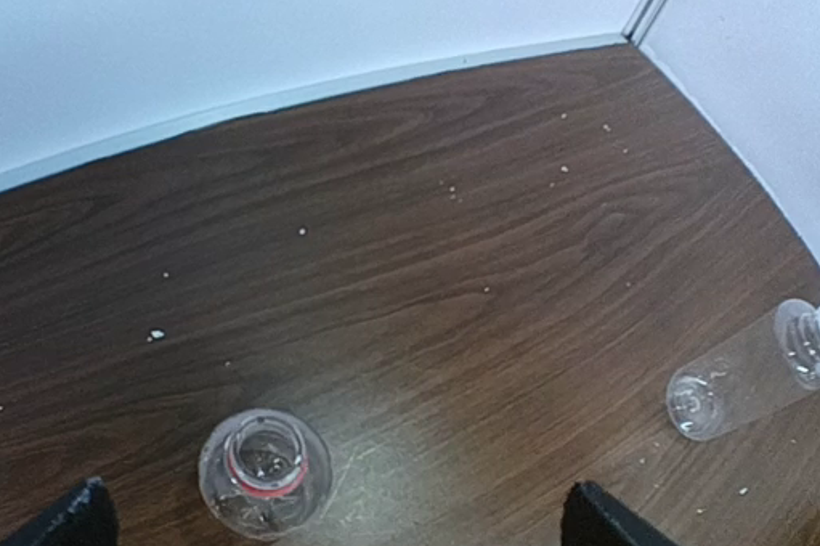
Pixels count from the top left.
**Question:** What direction, left or right, puts the gripper in line with the slim bottle near x=777, y=360?
A) right
B) left
**Answer:** A

**Question:** Would moving the gripper 11 in in its pointing direction leave it still before the slim bottle near x=777, y=360?
A) No
B) Yes
**Answer:** A

